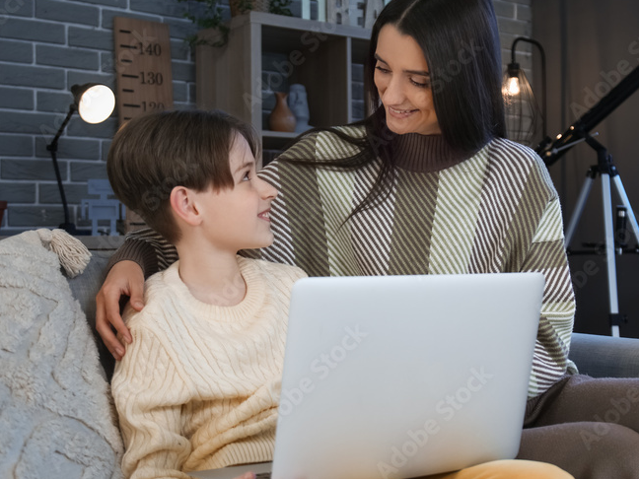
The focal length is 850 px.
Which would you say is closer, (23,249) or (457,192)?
(23,249)

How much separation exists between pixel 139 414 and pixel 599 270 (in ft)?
10.8

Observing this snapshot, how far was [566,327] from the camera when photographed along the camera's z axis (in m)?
1.43

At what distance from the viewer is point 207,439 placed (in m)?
1.14

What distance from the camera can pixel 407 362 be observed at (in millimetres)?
869

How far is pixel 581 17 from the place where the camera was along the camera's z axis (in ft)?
13.5

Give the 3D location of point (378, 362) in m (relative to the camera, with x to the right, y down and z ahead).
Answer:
(0.06, 0.12, 0.85)

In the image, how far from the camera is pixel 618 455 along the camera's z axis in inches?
44.8

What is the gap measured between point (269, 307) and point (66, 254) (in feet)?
1.02

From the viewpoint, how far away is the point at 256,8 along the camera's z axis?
3.28 metres

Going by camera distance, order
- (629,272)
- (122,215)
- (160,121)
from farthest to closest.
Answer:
(629,272) → (122,215) → (160,121)

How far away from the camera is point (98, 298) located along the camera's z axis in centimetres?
122

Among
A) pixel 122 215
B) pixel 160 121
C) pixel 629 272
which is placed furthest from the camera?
pixel 629 272

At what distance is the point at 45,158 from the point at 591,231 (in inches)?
97.7

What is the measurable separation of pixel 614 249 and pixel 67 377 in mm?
2787

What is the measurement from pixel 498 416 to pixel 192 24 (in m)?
2.79

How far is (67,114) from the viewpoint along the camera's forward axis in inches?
125

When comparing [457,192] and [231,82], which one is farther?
[231,82]

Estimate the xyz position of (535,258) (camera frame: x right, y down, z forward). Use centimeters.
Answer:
(38, 3, 148)

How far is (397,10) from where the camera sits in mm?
1522

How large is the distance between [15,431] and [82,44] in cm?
247

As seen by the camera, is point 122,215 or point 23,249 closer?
point 23,249

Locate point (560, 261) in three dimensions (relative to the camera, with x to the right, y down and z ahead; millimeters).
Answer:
(424, 39, 1479)
